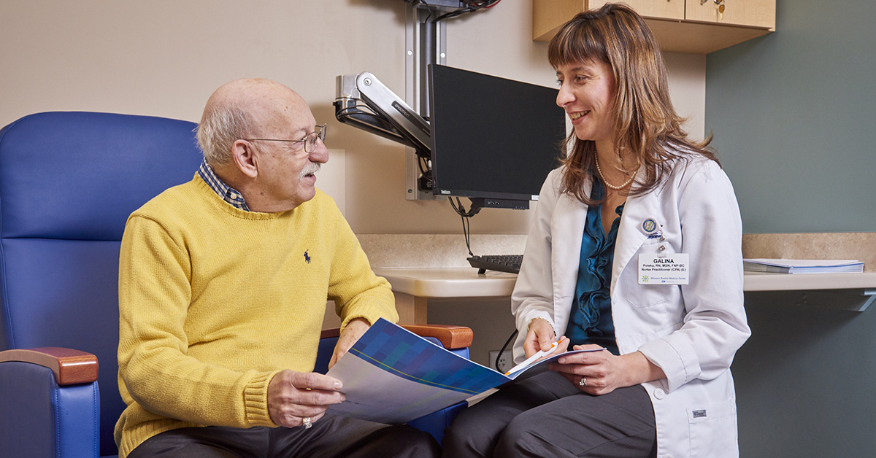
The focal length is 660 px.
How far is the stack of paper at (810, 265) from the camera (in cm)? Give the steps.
Edges: (743, 265), (864, 265)
True size ≈ 30.3 cm
Size in pixels = 864 - 743 = 121 px
Depth = focal length · true size / size in pixels = 660 · 30.3 / 121 = 165.3 cm
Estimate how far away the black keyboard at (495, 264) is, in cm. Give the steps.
Edges: (467, 260), (522, 259)
True size ≈ 13.7 cm
Size in pixels = √((522 - 467)² + (260 - 259)²) = 55 px
Depth = focal length · true size / size in pixels = 660 · 13.7 / 55 = 164.4 cm
